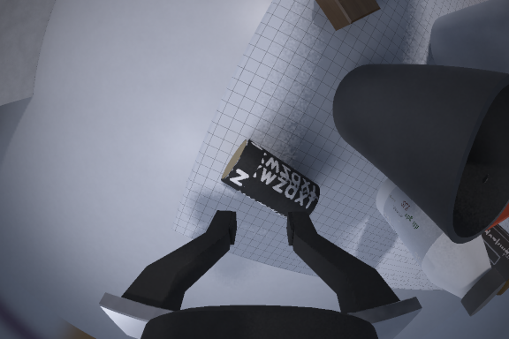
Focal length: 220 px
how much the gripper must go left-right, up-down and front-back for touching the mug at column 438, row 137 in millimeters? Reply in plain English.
Expressed in the hand's own frame, the displacement to the mug at column 438, row 137 is 54 mm to the right, 57 mm up and 40 mm back.
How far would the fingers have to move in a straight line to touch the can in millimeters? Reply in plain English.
Distance from the fingertips to the can: 292 mm.
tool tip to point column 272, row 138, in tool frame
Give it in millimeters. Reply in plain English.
To touch point column 272, row 138, the robot must shift its gripper 7 mm to the right, 27 mm up and 58 mm forward.
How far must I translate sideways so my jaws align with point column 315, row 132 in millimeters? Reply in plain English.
The left-right offset of point column 315, row 132 with respect to the end effector is 39 mm to the right.
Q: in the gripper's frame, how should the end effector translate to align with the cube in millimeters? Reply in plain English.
In the wrist camera view, aligning the jaws with the cube takes a move of 49 mm to the right and 119 mm up.
